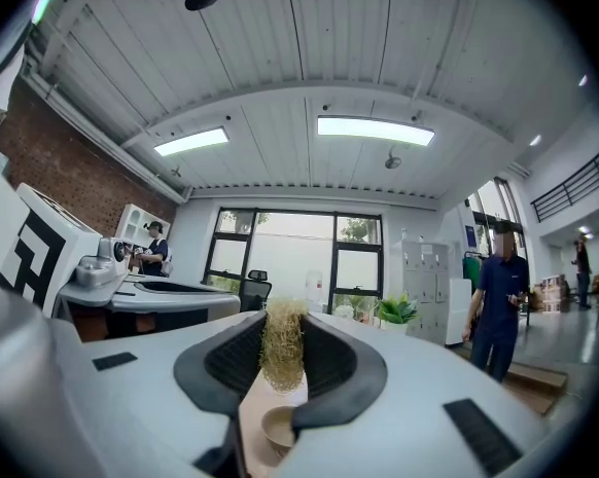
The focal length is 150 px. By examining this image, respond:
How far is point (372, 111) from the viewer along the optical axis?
134.1 centimetres

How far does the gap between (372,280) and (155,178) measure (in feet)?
14.906

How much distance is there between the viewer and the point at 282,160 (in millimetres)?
2273

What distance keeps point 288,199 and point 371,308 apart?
8.476 ft

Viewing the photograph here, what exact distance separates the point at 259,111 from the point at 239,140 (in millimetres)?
580

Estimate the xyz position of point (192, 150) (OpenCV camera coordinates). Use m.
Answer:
(-1.714, -1.457, 1.976)

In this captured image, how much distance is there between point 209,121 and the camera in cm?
151.6

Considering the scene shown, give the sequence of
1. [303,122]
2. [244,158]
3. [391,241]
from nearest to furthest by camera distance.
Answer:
[303,122] < [244,158] < [391,241]

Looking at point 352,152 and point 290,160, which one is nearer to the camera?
point 352,152

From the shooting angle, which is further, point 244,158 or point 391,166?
point 244,158

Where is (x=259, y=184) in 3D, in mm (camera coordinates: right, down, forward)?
(-784, -1097, 2930)

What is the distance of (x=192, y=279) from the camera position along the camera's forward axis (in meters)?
2.650

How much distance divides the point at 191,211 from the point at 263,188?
5.968ft

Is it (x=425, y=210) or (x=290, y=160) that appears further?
(x=425, y=210)

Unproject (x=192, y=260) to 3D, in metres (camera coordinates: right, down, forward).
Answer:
(-2.179, 0.457, 2.750)

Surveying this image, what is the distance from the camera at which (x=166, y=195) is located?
257.9cm

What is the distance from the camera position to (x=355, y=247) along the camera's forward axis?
293.5 centimetres

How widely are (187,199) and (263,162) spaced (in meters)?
2.138

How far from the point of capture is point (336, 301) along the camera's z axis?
2.707 m

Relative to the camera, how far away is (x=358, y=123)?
47.12 inches

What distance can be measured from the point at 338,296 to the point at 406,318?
98.08 inches

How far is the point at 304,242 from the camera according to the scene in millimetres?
3036

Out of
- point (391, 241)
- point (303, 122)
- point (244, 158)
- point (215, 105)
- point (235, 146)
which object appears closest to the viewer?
point (215, 105)
